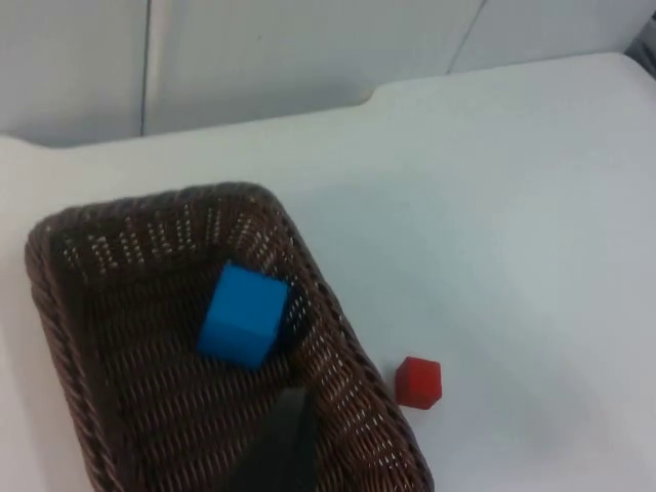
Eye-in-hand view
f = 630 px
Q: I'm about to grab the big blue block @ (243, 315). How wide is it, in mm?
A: Around 51 mm
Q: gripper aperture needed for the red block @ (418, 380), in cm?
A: Around 3.8 cm
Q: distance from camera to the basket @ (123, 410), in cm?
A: Around 43.5 cm
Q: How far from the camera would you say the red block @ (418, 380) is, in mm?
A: Around 493 mm
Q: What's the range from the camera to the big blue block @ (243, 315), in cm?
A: Around 43.9 cm
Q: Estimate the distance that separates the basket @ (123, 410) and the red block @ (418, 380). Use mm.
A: Around 219 mm
